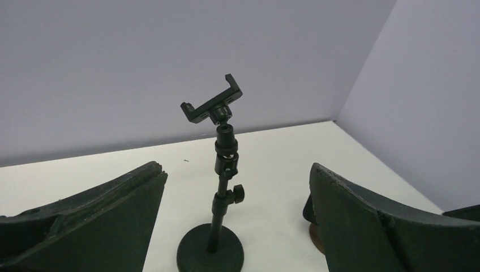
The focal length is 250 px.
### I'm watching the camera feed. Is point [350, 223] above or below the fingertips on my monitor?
below

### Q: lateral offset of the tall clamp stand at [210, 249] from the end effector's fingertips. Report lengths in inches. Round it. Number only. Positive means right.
-2

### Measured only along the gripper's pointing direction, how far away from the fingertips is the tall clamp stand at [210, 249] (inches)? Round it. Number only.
1

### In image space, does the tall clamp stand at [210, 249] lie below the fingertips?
yes

